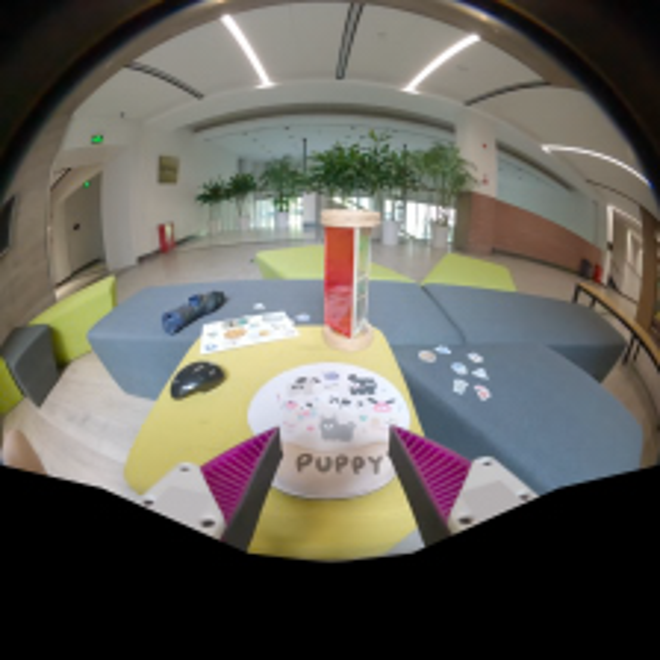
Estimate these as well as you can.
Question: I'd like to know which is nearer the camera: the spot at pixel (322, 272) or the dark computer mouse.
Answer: The dark computer mouse, I think.

